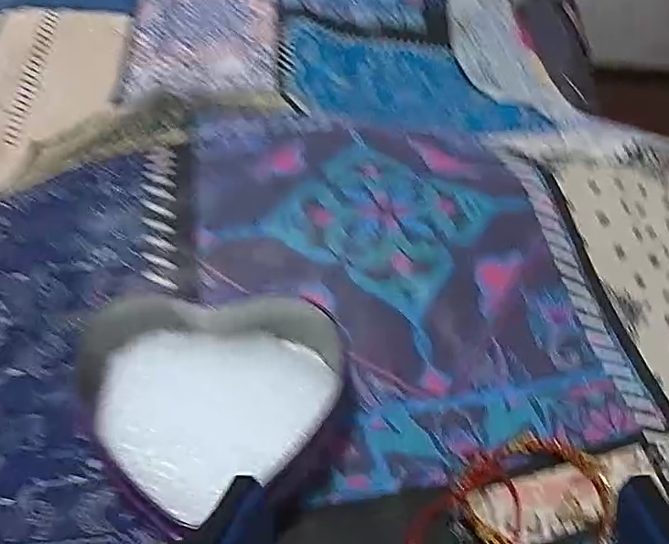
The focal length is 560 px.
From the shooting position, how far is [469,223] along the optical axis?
0.278 metres

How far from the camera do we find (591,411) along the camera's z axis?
22.0 cm

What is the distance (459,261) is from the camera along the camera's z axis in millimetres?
265

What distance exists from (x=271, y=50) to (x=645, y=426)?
52.4 cm

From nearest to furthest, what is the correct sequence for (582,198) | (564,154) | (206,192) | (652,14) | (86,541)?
1. (86,541)
2. (206,192)
3. (582,198)
4. (564,154)
5. (652,14)

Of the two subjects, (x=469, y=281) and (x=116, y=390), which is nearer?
(x=116, y=390)

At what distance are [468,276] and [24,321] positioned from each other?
0.690 ft

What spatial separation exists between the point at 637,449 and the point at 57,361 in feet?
0.836

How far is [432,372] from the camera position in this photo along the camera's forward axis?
23.2 cm

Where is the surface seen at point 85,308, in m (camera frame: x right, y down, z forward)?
(-0.116, 0.013, 0.242)

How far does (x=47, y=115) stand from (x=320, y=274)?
0.396m

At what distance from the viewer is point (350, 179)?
0.959 feet

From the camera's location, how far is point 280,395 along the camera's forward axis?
0.635 feet

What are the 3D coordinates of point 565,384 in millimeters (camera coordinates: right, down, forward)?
(103, 50, 233)

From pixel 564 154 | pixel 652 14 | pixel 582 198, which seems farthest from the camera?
pixel 652 14

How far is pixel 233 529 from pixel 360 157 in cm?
24.8

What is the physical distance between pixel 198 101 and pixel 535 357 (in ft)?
0.957

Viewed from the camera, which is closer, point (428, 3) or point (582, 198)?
point (582, 198)

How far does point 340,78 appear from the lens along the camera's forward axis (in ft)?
1.914

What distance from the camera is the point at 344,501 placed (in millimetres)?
187

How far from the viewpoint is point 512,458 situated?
7.96 inches

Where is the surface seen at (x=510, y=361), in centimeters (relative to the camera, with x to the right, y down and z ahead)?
(7.8, 3.9, 24.0)
